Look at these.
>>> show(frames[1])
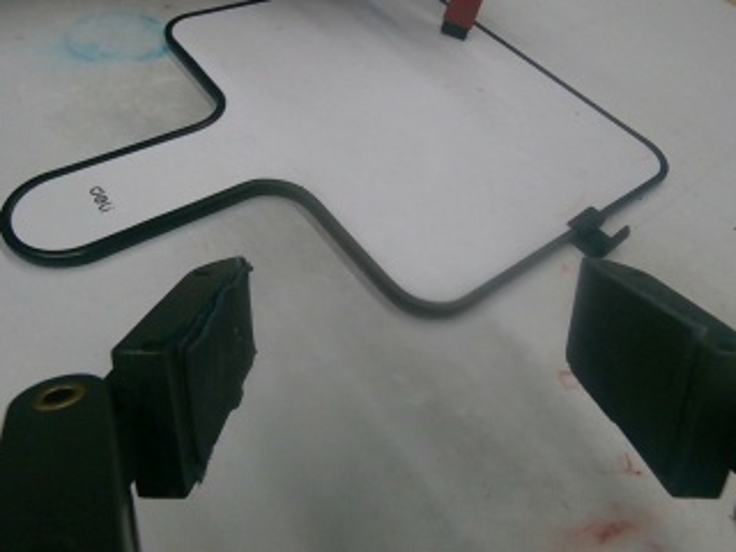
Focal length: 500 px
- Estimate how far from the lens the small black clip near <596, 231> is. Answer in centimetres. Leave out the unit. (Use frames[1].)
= 19.3
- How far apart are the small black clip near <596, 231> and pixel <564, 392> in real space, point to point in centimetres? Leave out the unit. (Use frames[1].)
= 7.2
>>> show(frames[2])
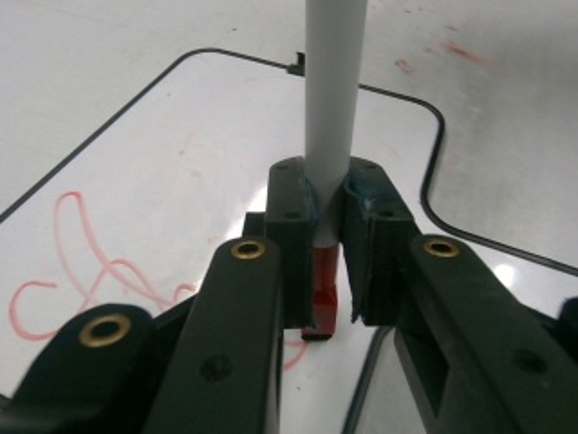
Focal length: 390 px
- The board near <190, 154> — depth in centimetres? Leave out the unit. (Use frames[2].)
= 18.9
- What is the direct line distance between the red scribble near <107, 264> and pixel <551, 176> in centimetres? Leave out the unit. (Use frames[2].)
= 20.4
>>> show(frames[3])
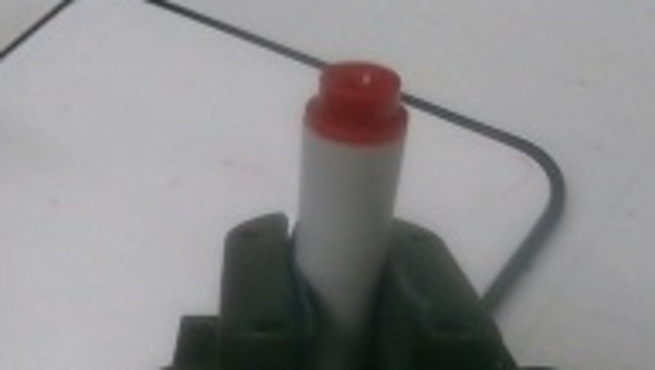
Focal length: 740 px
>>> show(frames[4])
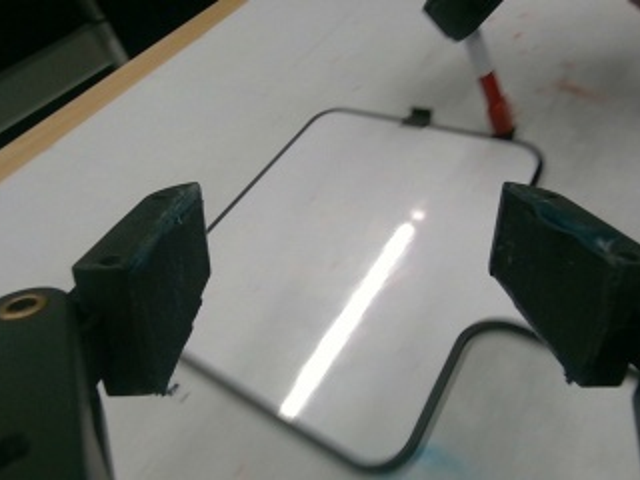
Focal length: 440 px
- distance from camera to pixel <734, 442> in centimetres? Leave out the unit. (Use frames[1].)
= 7.2
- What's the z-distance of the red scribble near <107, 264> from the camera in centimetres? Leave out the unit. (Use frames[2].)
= 15.2
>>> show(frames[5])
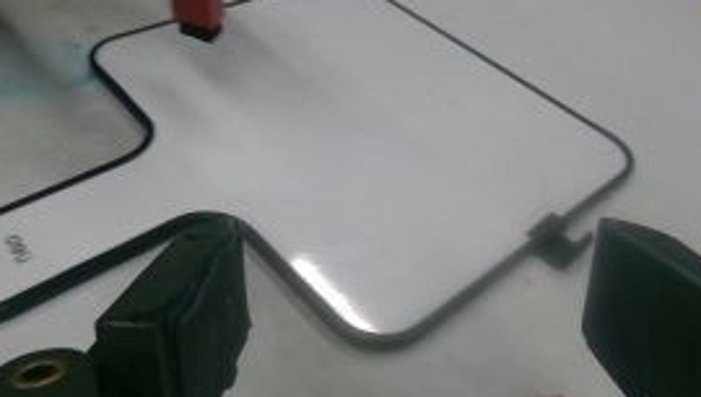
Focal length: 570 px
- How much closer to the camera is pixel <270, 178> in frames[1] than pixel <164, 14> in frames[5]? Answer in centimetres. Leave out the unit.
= 11.1
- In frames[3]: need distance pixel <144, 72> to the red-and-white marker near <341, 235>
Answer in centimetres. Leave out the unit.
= 18.3
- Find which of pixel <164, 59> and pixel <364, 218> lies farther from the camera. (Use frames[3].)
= pixel <164, 59>
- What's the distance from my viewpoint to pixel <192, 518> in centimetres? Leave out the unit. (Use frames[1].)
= 12.1
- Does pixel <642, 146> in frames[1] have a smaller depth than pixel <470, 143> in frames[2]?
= No.
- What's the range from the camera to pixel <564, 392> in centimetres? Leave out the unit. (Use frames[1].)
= 15.5
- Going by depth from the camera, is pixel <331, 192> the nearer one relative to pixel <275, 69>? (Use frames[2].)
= Yes.
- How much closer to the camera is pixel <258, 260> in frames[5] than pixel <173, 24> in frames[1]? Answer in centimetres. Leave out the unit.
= 5.2
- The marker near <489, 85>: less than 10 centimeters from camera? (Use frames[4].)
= No.
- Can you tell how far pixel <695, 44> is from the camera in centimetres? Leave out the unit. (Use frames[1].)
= 31.5
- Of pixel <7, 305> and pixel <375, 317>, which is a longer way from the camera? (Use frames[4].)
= pixel <375, 317>
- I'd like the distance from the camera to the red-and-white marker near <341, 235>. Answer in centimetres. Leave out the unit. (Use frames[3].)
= 8.6
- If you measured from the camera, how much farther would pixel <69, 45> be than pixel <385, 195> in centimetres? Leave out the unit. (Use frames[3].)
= 18.5
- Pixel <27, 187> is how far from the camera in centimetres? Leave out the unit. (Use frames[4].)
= 34.4
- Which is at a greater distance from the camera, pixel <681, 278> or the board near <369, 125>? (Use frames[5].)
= board near <369, 125>
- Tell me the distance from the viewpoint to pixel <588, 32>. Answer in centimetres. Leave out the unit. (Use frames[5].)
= 32.6
